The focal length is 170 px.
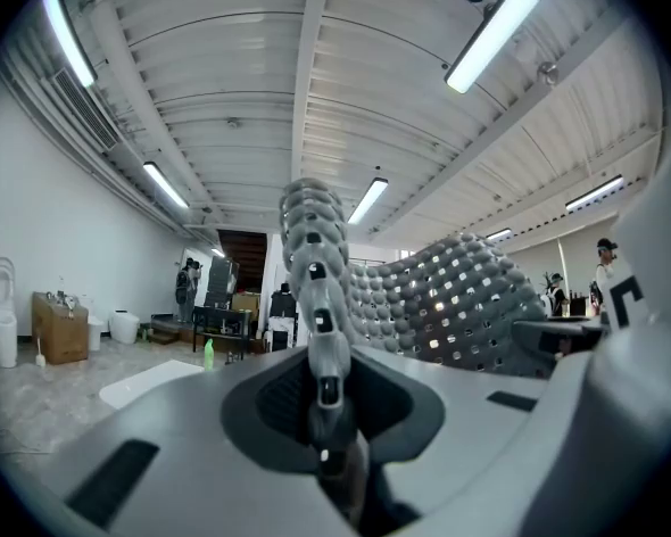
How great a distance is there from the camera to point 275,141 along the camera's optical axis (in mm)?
1610

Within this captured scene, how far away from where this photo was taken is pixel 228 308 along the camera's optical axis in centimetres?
304.9

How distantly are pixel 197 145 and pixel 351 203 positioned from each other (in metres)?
2.454

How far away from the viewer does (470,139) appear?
4.385ft

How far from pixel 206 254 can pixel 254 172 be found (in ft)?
13.482

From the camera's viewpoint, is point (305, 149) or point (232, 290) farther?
point (232, 290)

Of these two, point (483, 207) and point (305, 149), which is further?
point (483, 207)

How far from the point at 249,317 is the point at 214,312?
0.670 m

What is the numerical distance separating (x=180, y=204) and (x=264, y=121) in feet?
6.476

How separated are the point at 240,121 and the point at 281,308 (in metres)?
3.161

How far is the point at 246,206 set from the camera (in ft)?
8.342

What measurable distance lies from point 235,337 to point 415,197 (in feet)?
12.768

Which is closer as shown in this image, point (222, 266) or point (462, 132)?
point (462, 132)

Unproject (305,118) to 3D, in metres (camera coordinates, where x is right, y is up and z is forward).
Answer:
(-0.271, 1.389, 1.264)

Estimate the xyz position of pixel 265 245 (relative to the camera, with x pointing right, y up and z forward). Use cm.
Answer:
(-178.2, 59.0, 415.2)

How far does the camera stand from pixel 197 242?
168.89 inches

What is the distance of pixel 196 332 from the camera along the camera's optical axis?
2.445 metres

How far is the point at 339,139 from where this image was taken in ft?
5.252

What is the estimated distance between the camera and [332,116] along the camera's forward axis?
4.343 ft

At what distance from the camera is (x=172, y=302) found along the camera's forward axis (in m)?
3.358

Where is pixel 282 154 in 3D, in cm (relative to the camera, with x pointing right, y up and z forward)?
(-64.3, 140.3, 180.5)

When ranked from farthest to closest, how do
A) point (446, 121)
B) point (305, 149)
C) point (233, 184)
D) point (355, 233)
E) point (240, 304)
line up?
point (355, 233) → point (240, 304) → point (233, 184) → point (305, 149) → point (446, 121)

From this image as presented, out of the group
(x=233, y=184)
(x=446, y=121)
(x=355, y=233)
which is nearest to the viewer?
(x=446, y=121)
